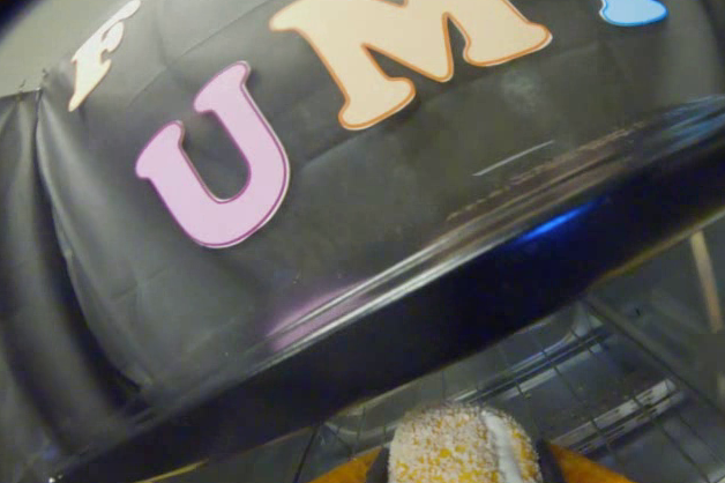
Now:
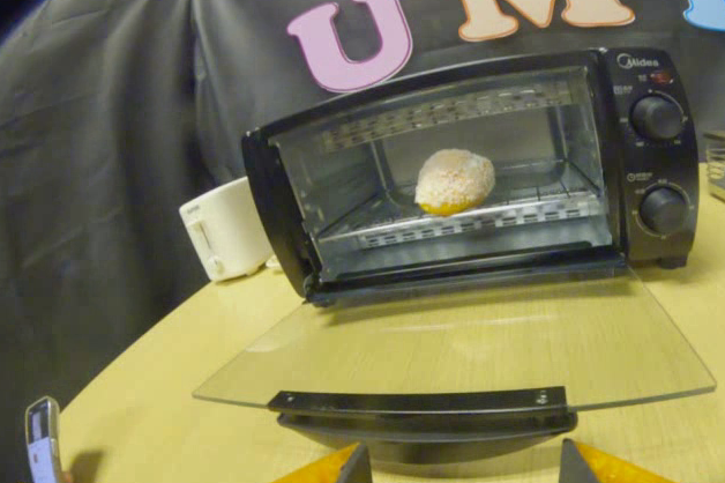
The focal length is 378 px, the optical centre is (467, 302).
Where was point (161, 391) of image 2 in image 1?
out of view
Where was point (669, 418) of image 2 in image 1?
out of view
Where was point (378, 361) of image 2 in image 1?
out of view
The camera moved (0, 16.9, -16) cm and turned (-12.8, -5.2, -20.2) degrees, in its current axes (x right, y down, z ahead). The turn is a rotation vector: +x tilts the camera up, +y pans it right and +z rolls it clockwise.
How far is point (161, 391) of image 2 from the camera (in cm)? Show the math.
Same point in image 1: out of view, so can't triangulate
Estimated depth ≈ 28.2 cm
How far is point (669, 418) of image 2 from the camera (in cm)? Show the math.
Same point in image 1: out of view, so can't triangulate
Estimated depth ≈ 16.8 cm
